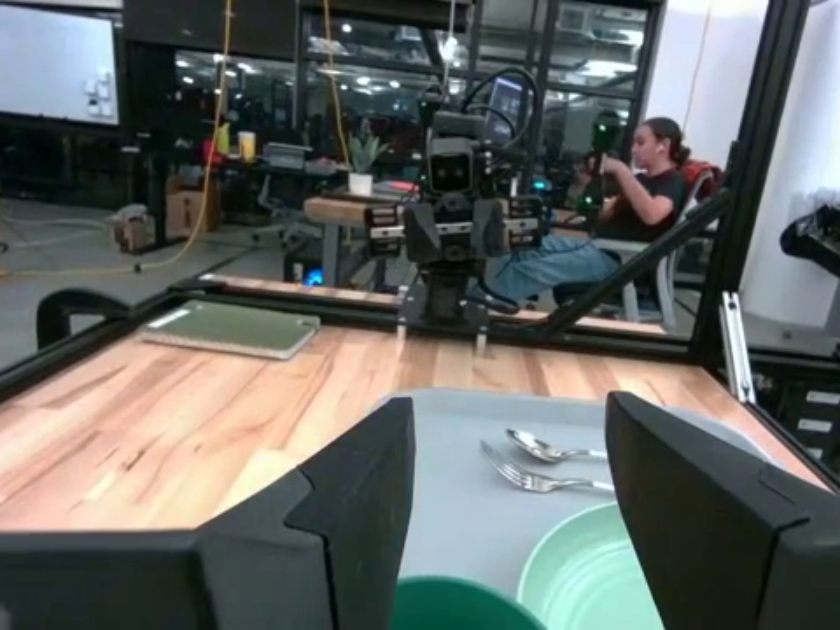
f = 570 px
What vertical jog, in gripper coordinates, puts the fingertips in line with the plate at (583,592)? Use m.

down by 0.200

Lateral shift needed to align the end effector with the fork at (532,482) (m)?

right by 0.051

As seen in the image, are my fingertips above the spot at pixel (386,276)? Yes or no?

No

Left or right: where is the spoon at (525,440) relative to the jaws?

right

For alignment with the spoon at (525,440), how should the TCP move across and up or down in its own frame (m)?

right by 0.051 / down by 0.216

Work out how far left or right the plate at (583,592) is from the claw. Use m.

right by 0.063

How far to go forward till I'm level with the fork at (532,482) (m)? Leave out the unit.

0.284

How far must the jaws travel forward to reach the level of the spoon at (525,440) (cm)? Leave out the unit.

34.1

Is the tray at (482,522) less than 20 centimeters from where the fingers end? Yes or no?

No

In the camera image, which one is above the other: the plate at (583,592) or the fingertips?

The fingertips

